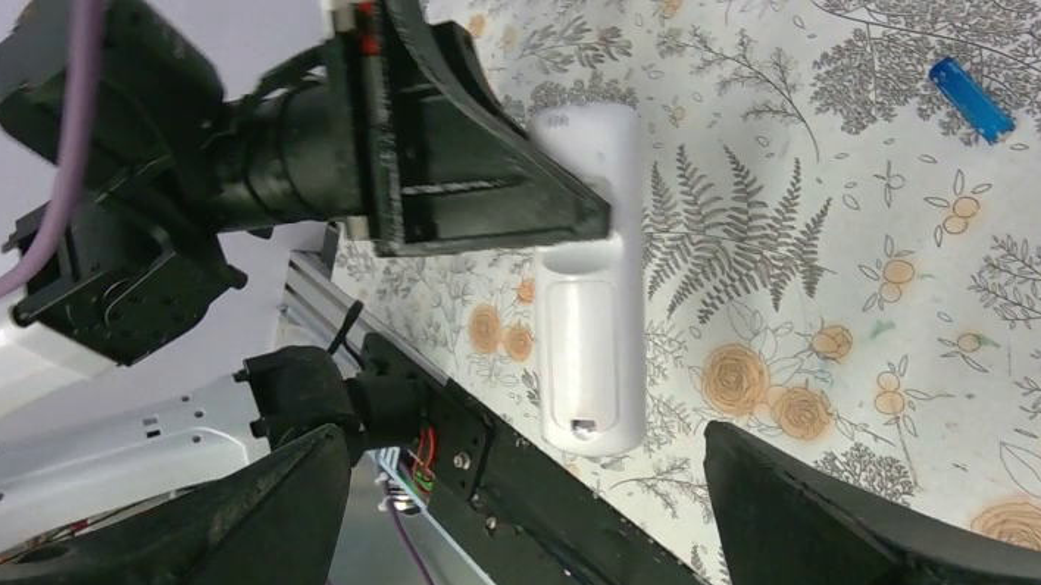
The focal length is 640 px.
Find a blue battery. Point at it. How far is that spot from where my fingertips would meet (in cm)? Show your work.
Where the fingertips would meet: pixel (525, 438), depth ≈ 14.9 cm
Blue battery: pixel (984, 113), depth ≈ 26.0 cm
Forward = object depth - fingertip depth = 26.0 - 14.9 = 11.1 cm
Right of the fingertips ≈ 18.9 cm
Down from the fingertips ≈ -12.0 cm
Distance = √(forward² + right² + down²) = √(11.1² + 18.9² + (-12.0)²) = 25.0 cm
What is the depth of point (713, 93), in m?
0.36
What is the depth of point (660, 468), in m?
0.39
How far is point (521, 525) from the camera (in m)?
0.48
